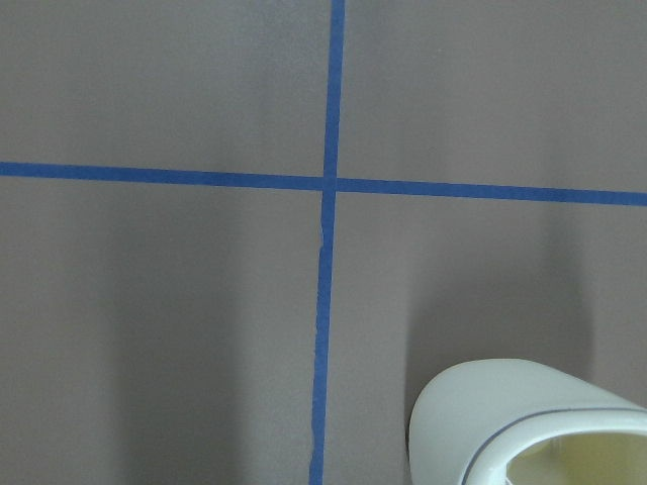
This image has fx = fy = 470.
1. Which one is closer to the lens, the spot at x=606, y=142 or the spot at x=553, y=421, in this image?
The spot at x=553, y=421
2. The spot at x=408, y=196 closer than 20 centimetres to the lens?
No
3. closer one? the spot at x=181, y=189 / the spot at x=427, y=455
The spot at x=427, y=455
